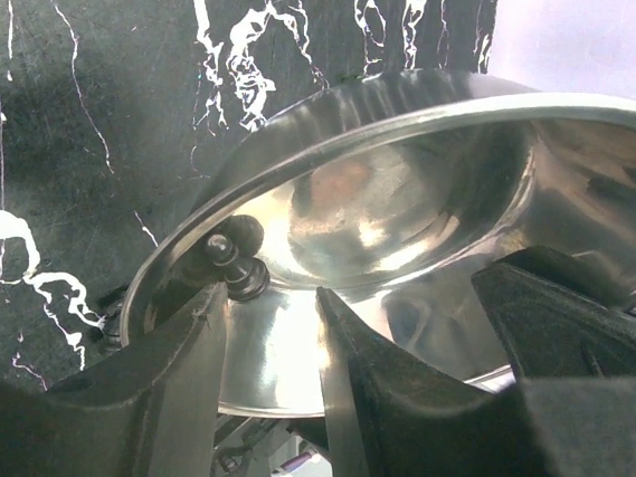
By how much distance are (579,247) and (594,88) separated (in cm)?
31.6

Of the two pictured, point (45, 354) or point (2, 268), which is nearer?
point (2, 268)

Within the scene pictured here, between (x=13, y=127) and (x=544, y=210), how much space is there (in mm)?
183

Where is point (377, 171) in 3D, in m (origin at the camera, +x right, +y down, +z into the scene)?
(0.020, -0.023, 0.168)

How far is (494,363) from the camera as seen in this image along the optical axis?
0.182 m

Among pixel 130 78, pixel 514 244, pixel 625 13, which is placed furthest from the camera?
pixel 625 13

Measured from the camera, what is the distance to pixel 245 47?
0.231 m

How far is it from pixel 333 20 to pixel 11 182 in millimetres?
185

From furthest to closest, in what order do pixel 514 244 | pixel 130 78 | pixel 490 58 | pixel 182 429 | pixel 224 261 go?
pixel 490 58 > pixel 130 78 > pixel 514 244 > pixel 224 261 > pixel 182 429

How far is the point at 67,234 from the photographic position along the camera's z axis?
198 mm

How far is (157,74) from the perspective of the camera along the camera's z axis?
0.661 feet

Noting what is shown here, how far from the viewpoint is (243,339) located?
0.168 meters

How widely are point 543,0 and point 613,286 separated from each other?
32.6cm

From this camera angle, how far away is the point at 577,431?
33 mm

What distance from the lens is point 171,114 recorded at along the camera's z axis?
8.43 inches

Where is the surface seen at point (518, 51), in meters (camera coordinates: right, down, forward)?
(0.165, -0.155, 0.417)

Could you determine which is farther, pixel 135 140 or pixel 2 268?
pixel 135 140

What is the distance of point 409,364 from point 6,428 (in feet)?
0.222

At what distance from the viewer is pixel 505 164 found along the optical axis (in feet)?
0.511

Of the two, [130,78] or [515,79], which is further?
[515,79]

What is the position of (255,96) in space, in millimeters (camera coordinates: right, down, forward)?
(-32, -73, 247)

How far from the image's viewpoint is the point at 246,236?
155mm

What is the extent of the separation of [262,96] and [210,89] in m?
0.033
